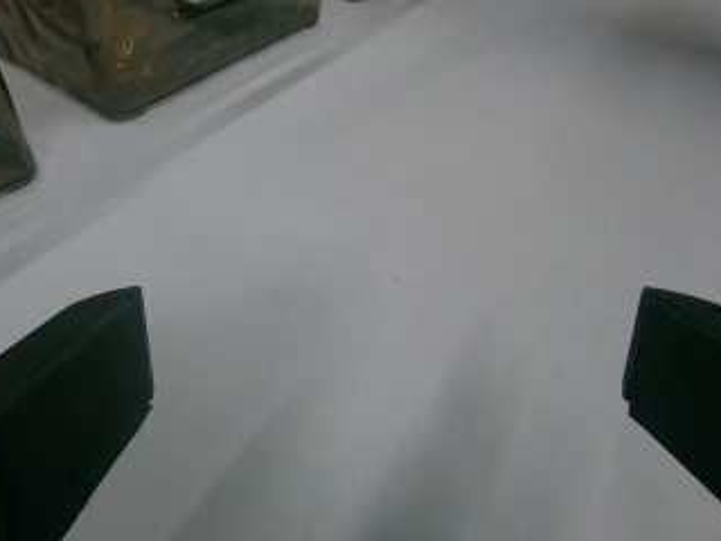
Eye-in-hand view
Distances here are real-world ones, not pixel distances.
point (476, 357)–point (79, 136) distance:
6.8 in
less depth (point (600, 127) vs point (19, 253)):
point (19, 253)
sensor-to-point (12, 224) distance:
6.2 in
point (656, 332) distance from viewpoint:
2.9 in
point (476, 357) observed depth:
6.0 in
depth to point (73, 375):
2.5 in
camera range to point (79, 136):
7.4 in
